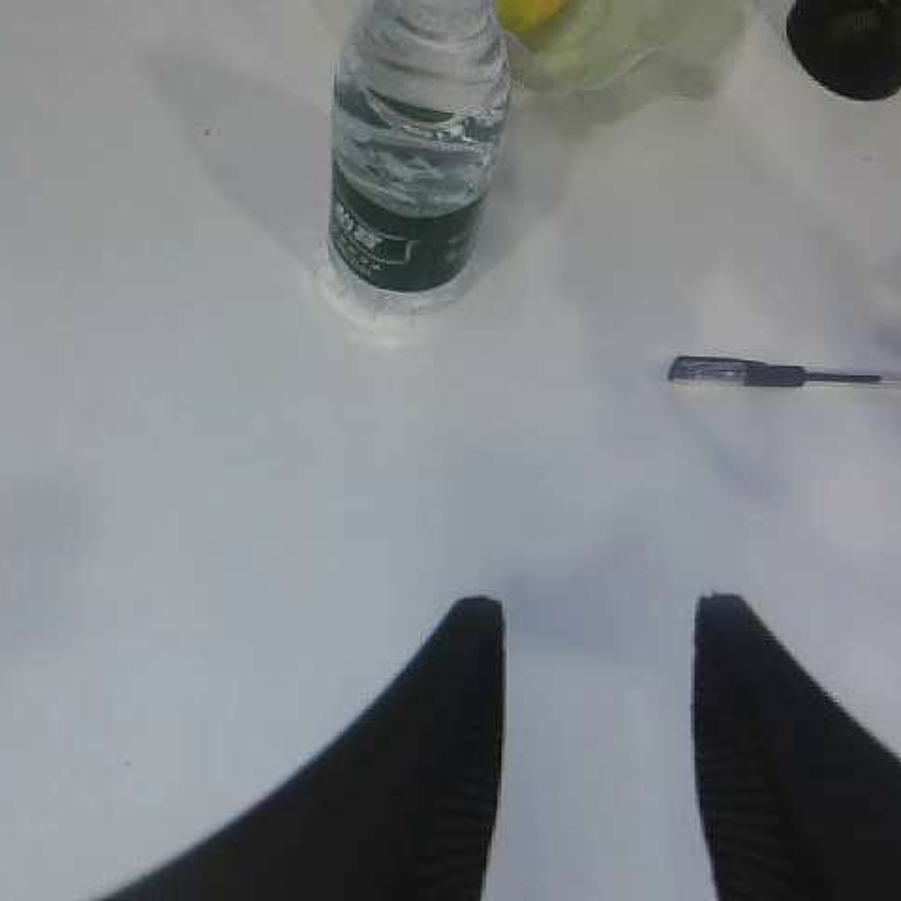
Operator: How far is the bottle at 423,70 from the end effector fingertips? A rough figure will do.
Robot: 8 in
